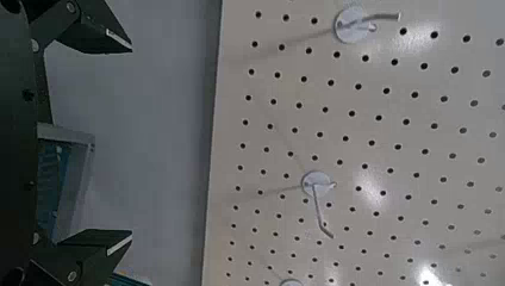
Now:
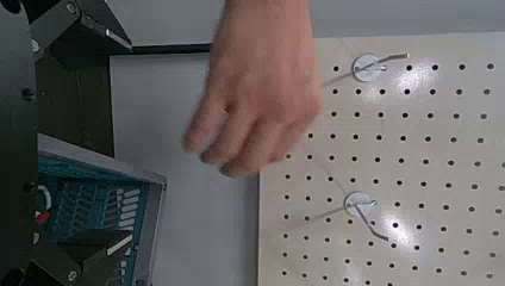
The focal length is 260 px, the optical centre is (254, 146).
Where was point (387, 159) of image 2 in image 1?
[356, 139]
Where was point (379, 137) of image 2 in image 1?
[352, 113]
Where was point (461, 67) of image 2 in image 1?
[465, 38]
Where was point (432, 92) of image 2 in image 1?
[424, 66]
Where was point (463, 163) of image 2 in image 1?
[438, 154]
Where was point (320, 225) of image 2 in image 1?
[274, 201]
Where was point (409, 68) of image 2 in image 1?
[402, 32]
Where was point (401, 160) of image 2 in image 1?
[372, 142]
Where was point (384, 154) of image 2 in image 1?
[354, 133]
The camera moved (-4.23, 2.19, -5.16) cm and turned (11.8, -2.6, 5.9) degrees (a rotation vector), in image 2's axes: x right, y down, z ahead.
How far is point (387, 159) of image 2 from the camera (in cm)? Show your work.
Match in image 1: (356, 139)
Lens distortion: small
With the camera's turn undone = (356, 139) rotated by (-11.8, 2.6, -5.9) degrees = (373, 182)
Disparity in y = 182 − 159 = 23 px
Pixels from centre = 182 − 146 = 36 px
Depth = (focal length × move down − pixels from centre × move ahead) ÷ disparity = (260 × 2.19 − 36 × (-5.16)) ÷ 23 = (569.4 − (-185.76)) ÷ 23 = 755.16 ÷ 23 = 32.8 cm
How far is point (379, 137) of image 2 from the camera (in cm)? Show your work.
Match in image 1: (352, 113)
Lens distortion: small
With the camera's turn undone = (352, 113) rotated by (-11.8, 2.6, -5.9) degrees = (364, 156)
Disparity in y = 156 − 137 = 19 px
Pixels from centre = 156 − 146 = 10 px
Depth = (focal length × move down − pixels from centre × move ahead) ÷ disparity = (260 × 2.19 − 10 × (-5.16)) ÷ 19 = (569.4 − (-51.6)) ÷ 19 = 621 ÷ 19 = 32.7 cm
